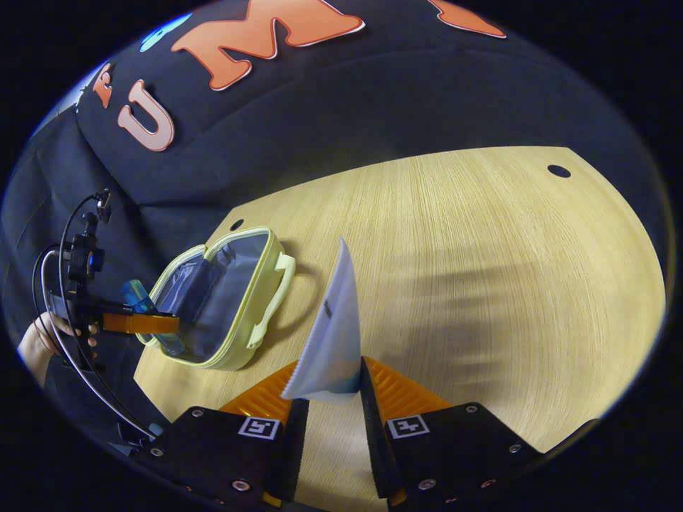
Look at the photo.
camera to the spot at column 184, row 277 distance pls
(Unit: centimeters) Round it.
51 centimeters

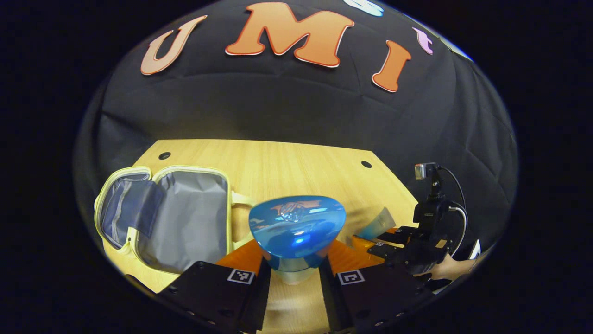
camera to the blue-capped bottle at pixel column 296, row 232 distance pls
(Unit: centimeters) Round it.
7 centimeters

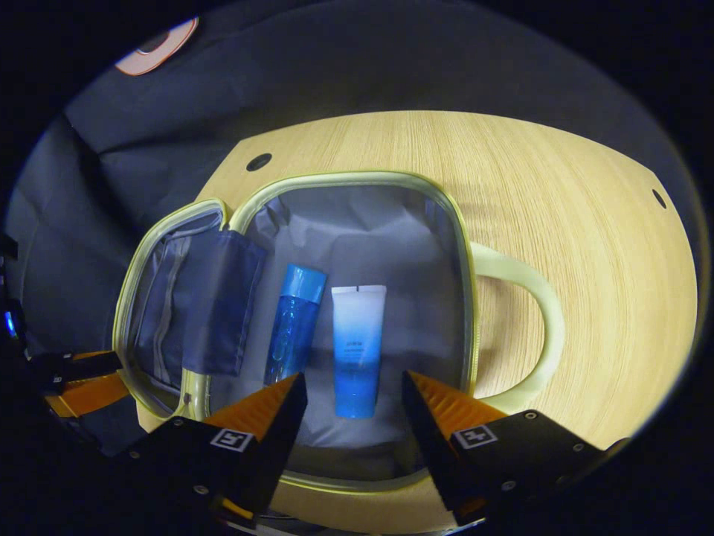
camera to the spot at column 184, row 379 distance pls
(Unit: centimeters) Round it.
15 centimeters

